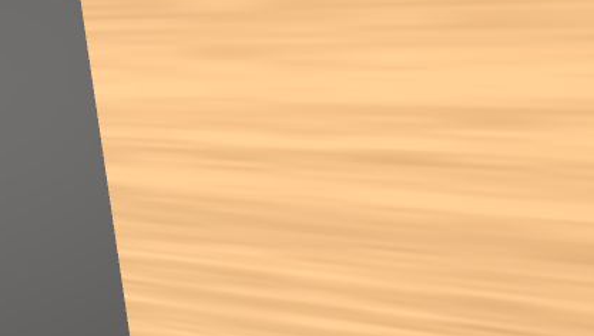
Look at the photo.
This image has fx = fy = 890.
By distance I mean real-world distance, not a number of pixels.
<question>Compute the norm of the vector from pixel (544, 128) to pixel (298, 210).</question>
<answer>about 88mm</answer>
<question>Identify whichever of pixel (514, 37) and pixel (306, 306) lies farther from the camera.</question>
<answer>pixel (306, 306)</answer>
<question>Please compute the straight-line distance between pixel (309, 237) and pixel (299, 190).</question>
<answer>about 17mm</answer>
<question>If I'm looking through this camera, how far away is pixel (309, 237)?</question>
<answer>about 312mm</answer>
